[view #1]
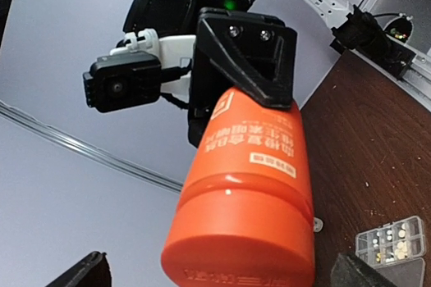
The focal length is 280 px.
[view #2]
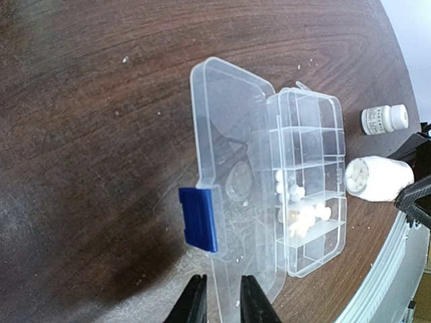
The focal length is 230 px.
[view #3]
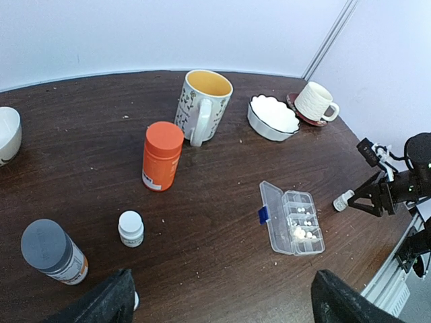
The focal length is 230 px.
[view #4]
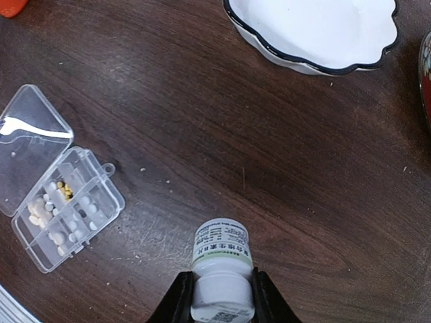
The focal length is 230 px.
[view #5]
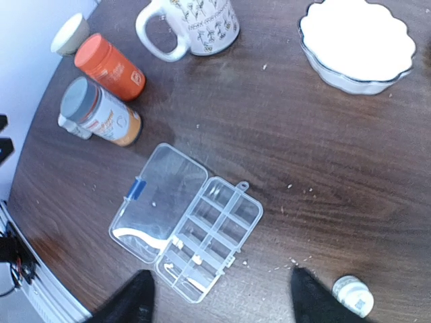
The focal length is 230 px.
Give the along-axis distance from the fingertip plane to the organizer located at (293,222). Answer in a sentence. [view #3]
The approach depth from the fingertips to the organizer located at (293,222) is about 0.257m.

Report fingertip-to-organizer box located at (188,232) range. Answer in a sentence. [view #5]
The separation between the fingertips and the organizer box located at (188,232) measures 0.159m.

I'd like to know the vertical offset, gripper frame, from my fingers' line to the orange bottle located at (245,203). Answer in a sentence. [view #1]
In the gripper's frame, the orange bottle located at (245,203) sits relative to its pointing line, up or down, at 0.035m up.

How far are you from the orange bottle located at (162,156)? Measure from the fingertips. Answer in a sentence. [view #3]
Distance from the claw tips to the orange bottle located at (162,156) is estimated at 0.224m.

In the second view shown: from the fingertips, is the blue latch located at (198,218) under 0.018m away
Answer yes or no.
No

